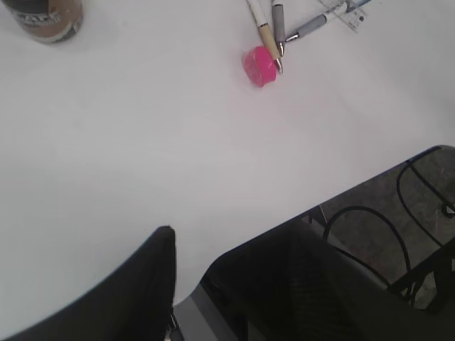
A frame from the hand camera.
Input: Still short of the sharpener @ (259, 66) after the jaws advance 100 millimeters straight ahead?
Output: Yes.
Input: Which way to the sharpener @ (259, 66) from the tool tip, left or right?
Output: right
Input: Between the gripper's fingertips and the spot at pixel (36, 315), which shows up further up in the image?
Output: The gripper's fingertips.
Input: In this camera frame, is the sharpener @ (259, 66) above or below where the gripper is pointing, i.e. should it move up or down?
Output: up
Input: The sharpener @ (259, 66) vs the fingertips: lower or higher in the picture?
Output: Higher.
